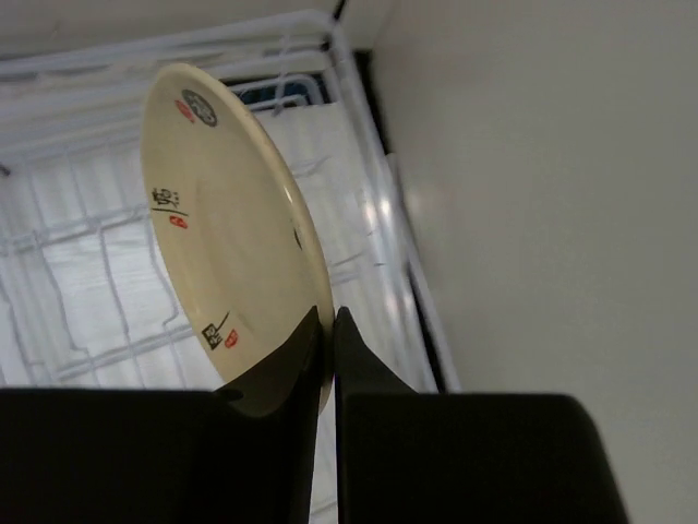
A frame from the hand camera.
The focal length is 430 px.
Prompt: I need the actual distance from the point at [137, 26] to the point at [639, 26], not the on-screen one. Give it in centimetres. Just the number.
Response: 36.4

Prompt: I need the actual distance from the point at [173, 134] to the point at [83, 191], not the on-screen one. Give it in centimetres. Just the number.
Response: 22.5

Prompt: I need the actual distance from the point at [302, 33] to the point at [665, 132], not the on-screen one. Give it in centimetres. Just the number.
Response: 33.7

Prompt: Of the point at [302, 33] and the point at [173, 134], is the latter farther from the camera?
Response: nope

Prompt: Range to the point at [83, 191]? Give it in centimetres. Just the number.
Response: 36.1

